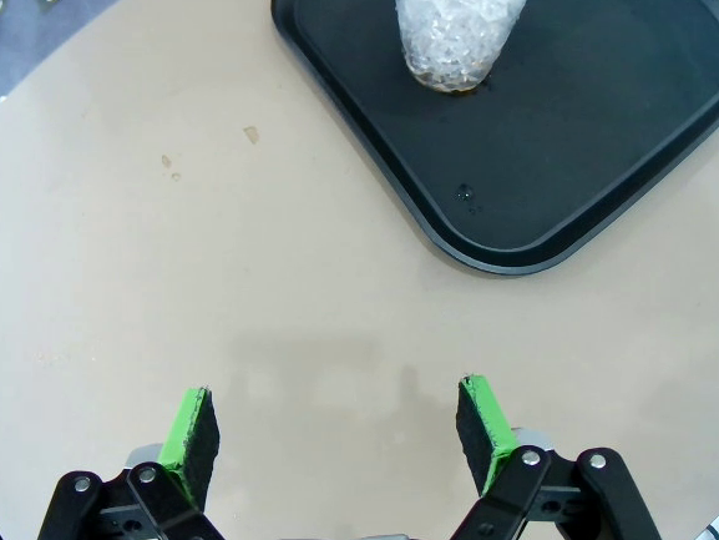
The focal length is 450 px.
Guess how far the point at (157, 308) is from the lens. roughly 10.2 inches
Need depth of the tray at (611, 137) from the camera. roughly 9.6 inches
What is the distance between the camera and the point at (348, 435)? roughly 9.5 inches
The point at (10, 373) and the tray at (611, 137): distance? roughly 17.8 inches
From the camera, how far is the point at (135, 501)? roughly 3.4 inches
